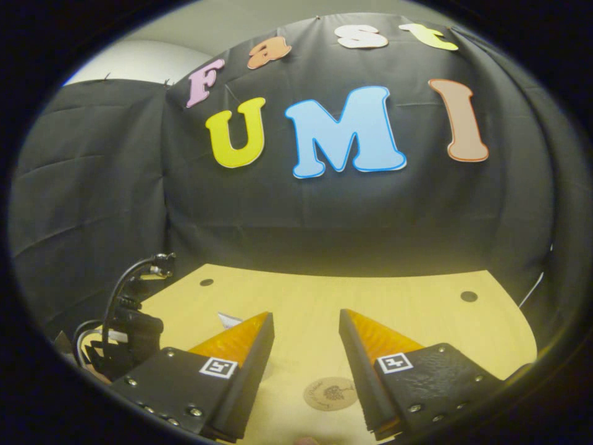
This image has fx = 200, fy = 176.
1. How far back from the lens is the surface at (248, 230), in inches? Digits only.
31.6
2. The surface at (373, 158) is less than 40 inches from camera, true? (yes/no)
yes
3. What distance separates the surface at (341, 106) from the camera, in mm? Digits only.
512
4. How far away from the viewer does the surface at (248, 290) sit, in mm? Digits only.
618
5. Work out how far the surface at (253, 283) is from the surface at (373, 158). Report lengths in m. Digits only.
0.606
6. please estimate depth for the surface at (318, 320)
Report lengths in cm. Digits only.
42.8
